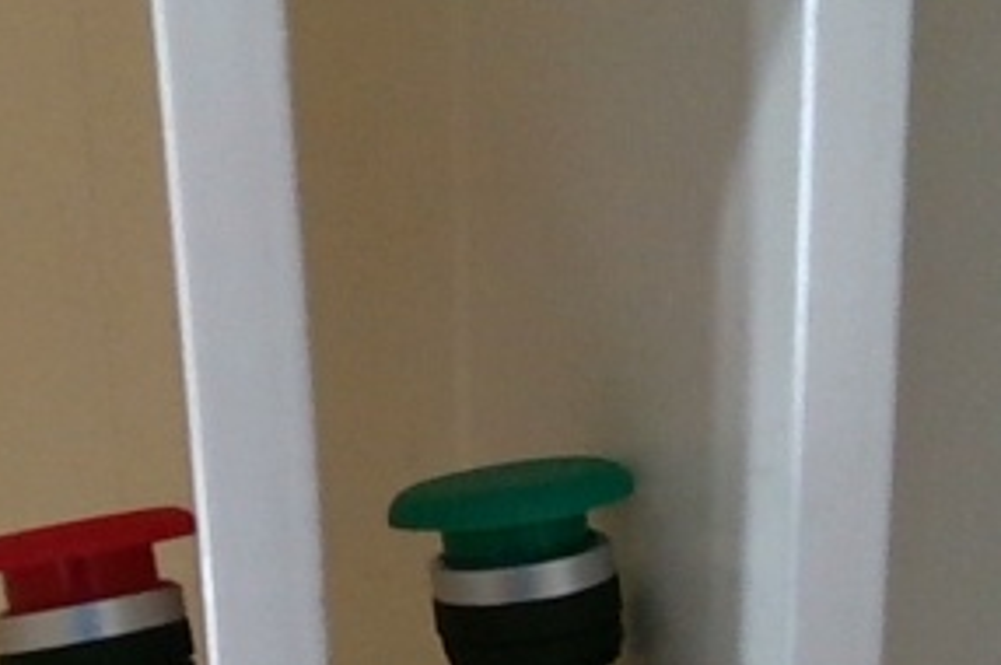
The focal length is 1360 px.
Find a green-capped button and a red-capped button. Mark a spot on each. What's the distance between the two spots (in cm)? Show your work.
Green-capped button: at (512, 512), depth ≈ 20.4 cm
Red-capped button: at (99, 558), depth ≈ 20.3 cm
Offset across the image ≈ 6.2 cm
Depth offset = 20.4 - 20.3 = 0.1 cm
Total distance = sqrt(offset across the image^2 + depth offset^2) = sqrt(6.2^2 + 0.1^2) = 6.2 cm
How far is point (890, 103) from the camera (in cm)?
14.1
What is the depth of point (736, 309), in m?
0.165
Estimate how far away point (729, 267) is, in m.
0.165
